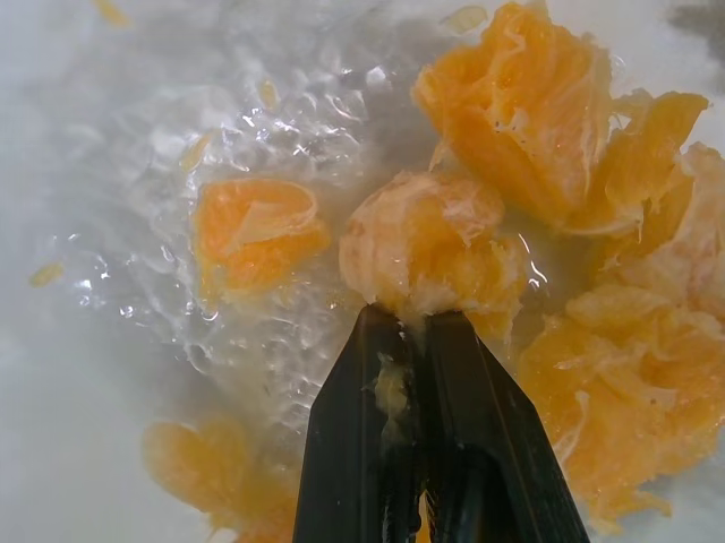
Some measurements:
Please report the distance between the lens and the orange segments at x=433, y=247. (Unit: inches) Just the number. 3.2
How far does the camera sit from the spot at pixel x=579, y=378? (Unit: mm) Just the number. 90
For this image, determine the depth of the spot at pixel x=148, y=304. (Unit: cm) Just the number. 11.6
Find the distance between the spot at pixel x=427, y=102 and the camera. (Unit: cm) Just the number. 8.8
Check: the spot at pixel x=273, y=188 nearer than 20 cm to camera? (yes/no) Yes
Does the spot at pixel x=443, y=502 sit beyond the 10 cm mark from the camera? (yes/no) No
